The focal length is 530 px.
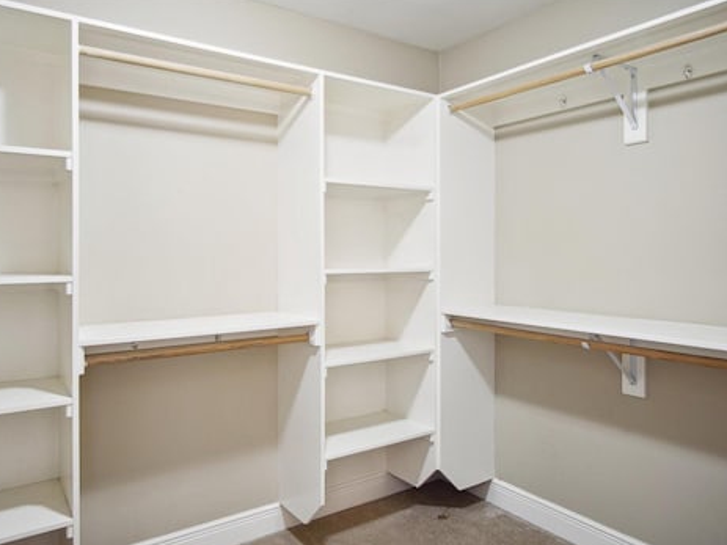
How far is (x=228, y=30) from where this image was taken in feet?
7.57

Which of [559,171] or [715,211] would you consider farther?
[559,171]

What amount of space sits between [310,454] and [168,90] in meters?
1.60

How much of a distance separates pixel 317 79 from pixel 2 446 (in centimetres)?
178

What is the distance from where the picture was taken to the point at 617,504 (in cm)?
223

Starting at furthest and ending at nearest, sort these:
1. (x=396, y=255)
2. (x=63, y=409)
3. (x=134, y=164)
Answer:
(x=396, y=255)
(x=134, y=164)
(x=63, y=409)

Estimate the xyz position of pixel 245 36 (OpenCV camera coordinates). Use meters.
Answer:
(-0.52, -1.05, 2.35)

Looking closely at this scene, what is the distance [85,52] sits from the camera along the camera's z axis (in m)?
1.69

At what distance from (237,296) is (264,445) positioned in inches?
27.8

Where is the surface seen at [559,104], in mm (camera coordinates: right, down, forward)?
(856, -734, 2339)

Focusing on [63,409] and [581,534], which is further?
[581,534]

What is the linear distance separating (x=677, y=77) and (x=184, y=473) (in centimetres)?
248

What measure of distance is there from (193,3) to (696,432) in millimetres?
2600

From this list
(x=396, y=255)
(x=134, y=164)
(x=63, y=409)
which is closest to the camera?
(x=63, y=409)

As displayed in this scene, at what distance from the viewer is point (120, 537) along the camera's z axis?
207 centimetres

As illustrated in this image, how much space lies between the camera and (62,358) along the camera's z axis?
1.88 meters

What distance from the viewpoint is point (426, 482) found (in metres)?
2.95

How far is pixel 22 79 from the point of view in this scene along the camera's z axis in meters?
1.84

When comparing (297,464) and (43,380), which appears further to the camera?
(297,464)

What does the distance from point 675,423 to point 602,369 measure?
1.11ft

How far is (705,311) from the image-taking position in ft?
6.41

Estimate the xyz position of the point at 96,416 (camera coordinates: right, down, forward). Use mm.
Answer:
(-1027, 555, 2017)

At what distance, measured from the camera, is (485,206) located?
8.84 ft
